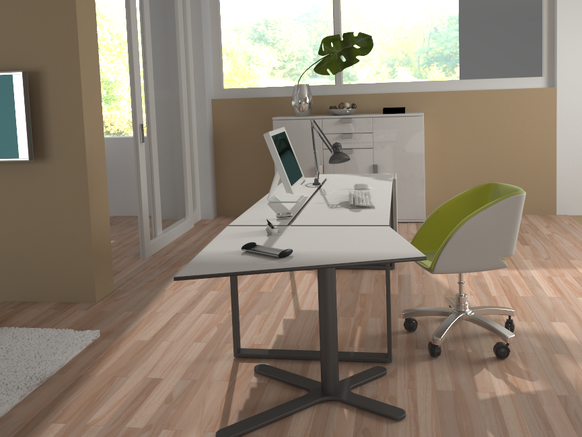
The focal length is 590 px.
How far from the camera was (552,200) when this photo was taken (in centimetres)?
602

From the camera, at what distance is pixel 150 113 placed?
511 cm

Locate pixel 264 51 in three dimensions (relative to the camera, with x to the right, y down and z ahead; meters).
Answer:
(-0.30, -1.82, 6.33)

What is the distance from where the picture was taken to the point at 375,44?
610 centimetres

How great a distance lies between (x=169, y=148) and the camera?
555 cm

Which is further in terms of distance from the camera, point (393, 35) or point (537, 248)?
point (393, 35)

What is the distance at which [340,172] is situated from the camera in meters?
5.98

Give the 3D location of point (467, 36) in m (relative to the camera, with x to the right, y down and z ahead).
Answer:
(1.84, -1.88, 5.92)

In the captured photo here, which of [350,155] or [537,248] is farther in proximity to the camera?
[350,155]

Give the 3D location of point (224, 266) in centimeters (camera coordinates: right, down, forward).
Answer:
(-25, 18, 230)

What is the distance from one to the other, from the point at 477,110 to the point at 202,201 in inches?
121

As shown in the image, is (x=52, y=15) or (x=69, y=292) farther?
(x=69, y=292)

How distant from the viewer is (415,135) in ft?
18.9

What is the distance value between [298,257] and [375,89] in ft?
13.8

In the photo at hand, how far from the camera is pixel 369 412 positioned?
2592 mm

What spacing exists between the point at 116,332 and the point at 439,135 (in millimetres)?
3895

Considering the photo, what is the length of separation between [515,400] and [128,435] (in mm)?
1617

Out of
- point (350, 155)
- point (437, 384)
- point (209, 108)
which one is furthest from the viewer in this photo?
point (209, 108)

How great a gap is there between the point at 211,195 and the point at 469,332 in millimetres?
3781

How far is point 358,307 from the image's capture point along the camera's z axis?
377cm

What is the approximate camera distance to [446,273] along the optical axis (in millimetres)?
2976

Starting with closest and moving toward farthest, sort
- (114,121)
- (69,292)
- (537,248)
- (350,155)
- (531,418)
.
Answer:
(531,418), (69,292), (537,248), (350,155), (114,121)

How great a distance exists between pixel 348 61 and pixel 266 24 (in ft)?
3.59
